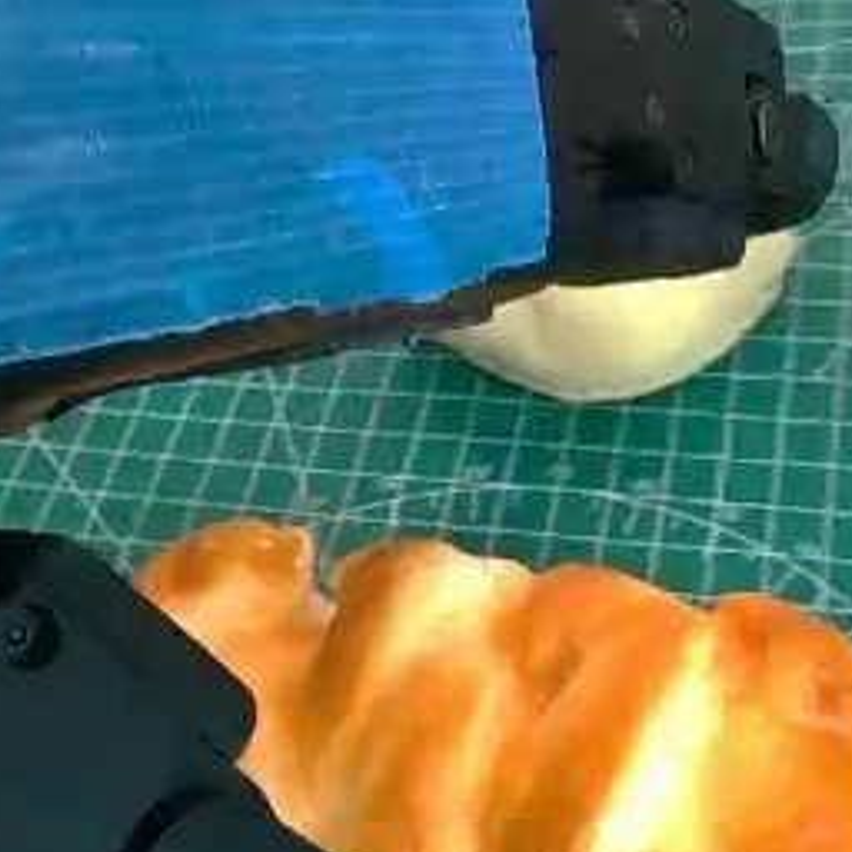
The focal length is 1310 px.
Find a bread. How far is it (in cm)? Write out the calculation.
Location: (577, 344)
Edges: (482, 368), (777, 297)
Span in the image = √((777 - 482)² + (368 - 297)²) = 303 px
Physical span ≈ 5.7 cm
Distance from the camera = focal length · physical span / span in the image = 1310 · 5.7 / 303 = 24.6 cm
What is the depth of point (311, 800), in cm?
16.7
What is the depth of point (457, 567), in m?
0.178
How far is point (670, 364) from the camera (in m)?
0.235
